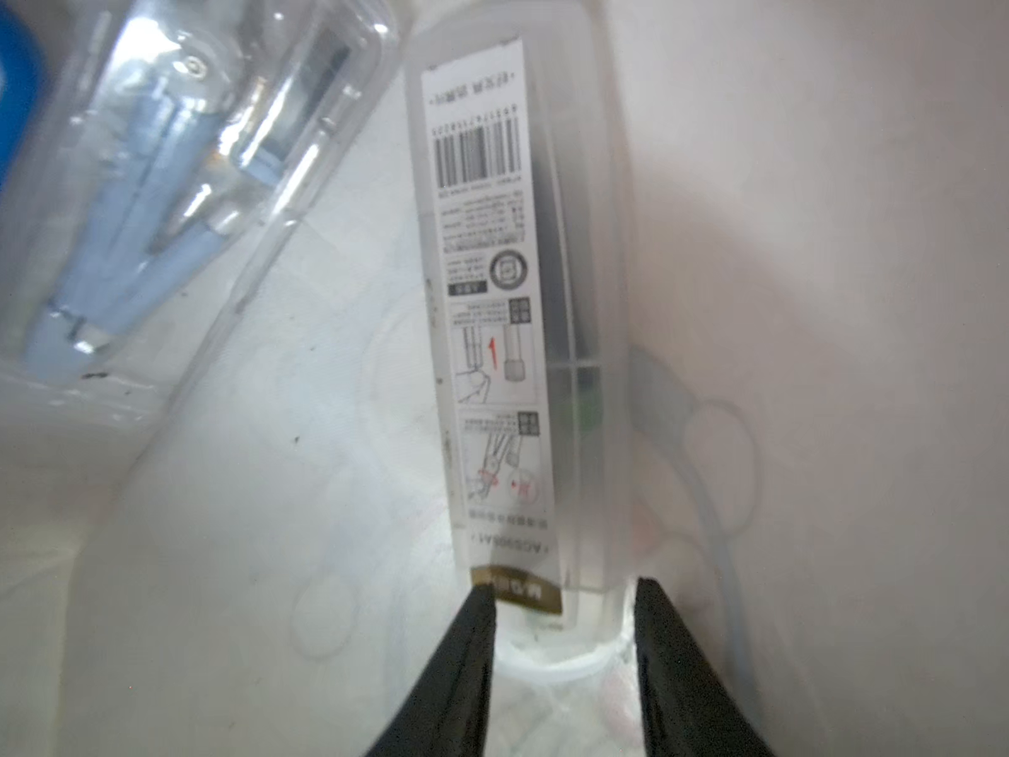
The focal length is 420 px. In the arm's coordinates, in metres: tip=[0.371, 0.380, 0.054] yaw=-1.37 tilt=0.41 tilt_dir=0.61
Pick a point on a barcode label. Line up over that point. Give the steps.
Barcode label: pixel (478, 153)
Going straight down, the gripper lands at: (565, 571)
Error right in the image ≈ -0.017 m
Error up in the image ≈ 0.094 m
Image right, in the arm's axes = (cos(yaw), sin(yaw)) = (cos(-1.37), sin(-1.37)) = (0.199, -0.980)
Image up, in the arm's axes = (-sin(yaw), cos(yaw)) = (0.980, 0.199)
Move = error right × image right + error up × image up = -0.017 × (0.199, -0.980) + 0.094 × (0.980, 0.199) = (0.089, 0.035) m
Goal = tip + move = (0.371, 0.380) + (0.089, 0.035) = (0.460, 0.415) m
Distance to move = √(0.089² + 0.035²) = 0.096 m
Lined up to begin with (within 0.02 m)? 0.096 ≥ 0.02, so no
